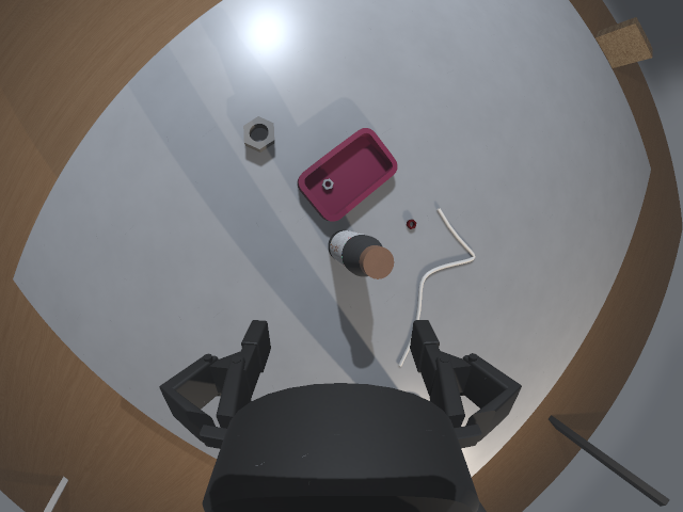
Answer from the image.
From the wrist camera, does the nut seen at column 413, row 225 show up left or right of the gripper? Right, judging by the image.
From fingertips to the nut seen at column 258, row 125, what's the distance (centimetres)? Around 29.3 centimetres to the nut seen at column 258, row 125.
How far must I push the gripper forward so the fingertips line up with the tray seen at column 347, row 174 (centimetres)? I'd say 25.5 centimetres.
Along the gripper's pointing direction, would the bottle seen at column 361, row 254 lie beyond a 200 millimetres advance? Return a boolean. false
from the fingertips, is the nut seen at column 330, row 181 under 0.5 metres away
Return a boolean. true
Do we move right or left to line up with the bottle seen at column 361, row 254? Right.
